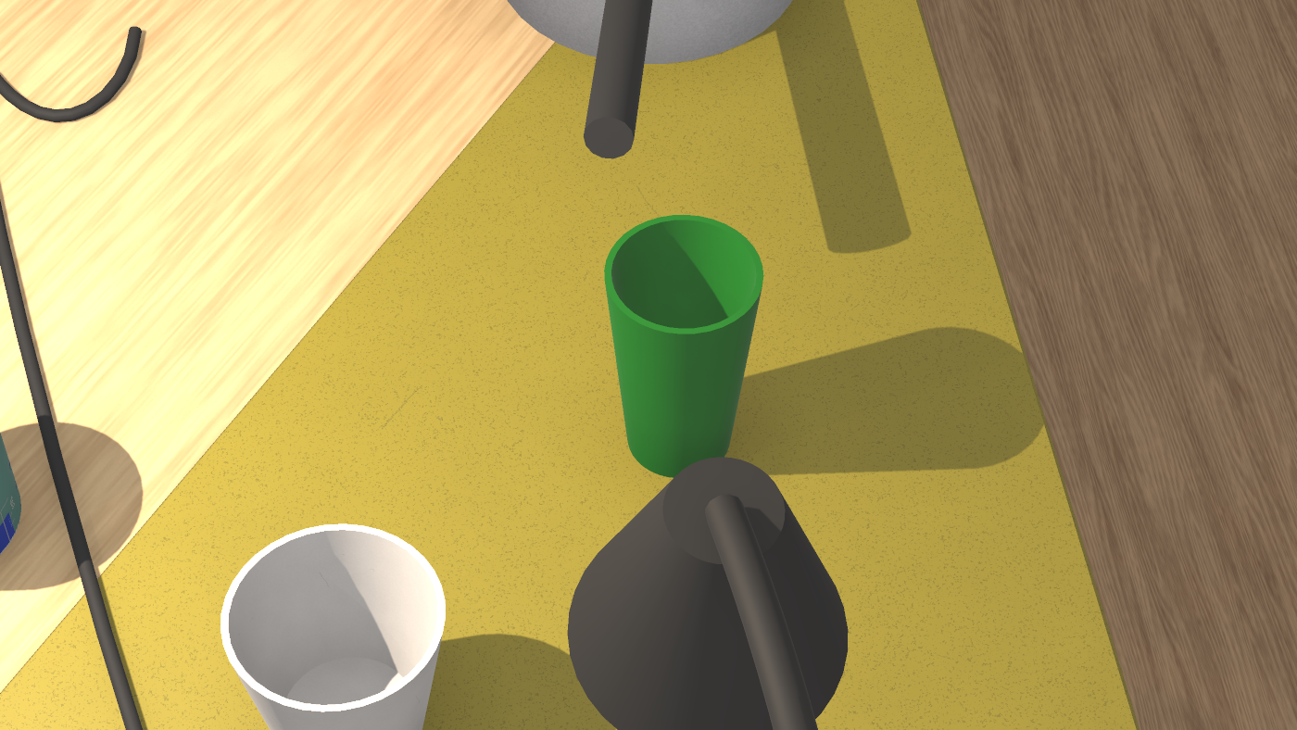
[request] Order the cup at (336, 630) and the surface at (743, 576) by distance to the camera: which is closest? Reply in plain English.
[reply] the surface at (743, 576)
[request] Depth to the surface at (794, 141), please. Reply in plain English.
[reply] Approximately 48.6 inches.
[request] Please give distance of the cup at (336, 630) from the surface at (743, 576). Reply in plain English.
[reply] That's roughly 11.8 inches.
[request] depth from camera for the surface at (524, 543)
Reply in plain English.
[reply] Around 42.4 inches.
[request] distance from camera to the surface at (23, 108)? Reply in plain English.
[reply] Approximately 48.7 inches.
